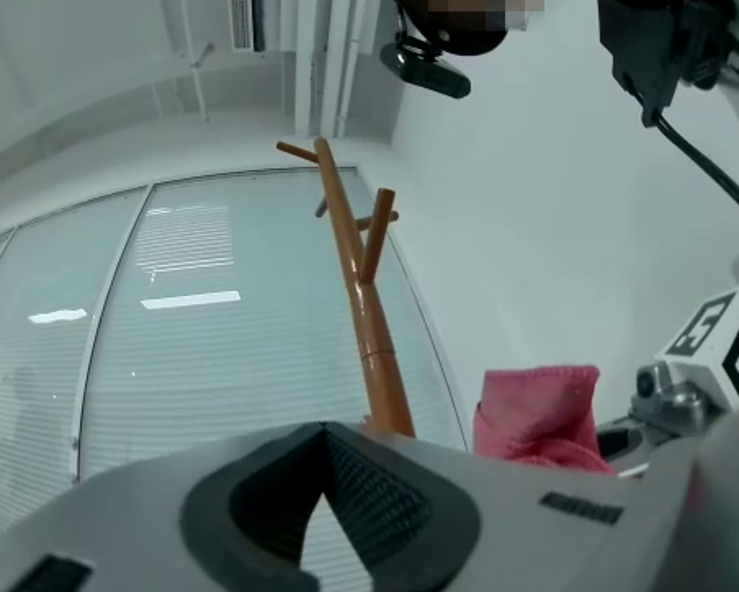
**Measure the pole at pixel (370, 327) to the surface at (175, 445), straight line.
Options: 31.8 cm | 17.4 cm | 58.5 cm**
58.5 cm

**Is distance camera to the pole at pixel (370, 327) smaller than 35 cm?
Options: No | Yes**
Yes

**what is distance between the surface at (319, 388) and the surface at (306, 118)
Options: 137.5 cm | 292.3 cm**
137.5 cm

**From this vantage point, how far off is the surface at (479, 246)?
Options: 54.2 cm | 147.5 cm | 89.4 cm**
89.4 cm

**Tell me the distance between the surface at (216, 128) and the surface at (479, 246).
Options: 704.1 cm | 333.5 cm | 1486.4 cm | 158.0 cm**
158.0 cm

